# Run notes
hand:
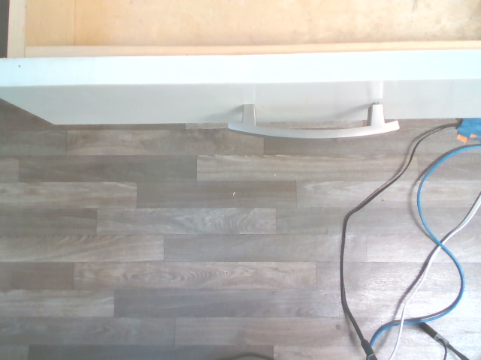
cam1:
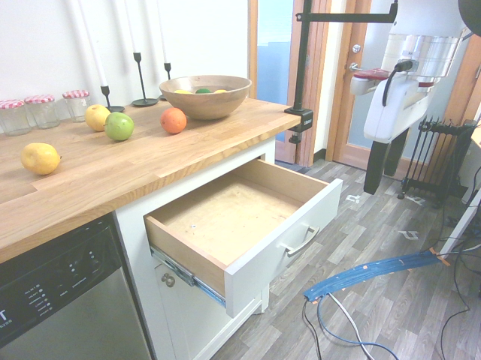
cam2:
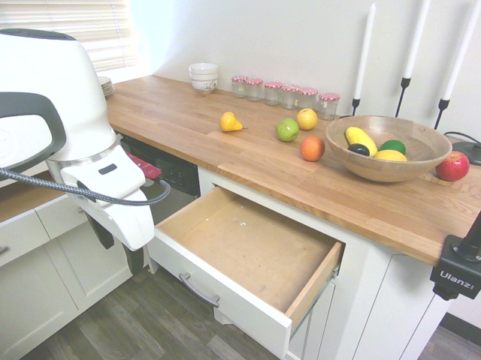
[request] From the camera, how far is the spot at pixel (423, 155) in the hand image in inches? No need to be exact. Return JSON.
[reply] {"value_in": 44}
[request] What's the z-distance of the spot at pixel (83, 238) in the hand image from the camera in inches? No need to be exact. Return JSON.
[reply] {"value_in": 45}
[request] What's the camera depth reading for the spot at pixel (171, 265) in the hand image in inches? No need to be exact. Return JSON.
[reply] {"value_in": 44}
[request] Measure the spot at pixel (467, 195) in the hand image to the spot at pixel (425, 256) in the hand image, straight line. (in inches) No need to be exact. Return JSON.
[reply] {"value_in": 7}
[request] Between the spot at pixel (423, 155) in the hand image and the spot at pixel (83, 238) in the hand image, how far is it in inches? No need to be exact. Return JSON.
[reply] {"value_in": 34}
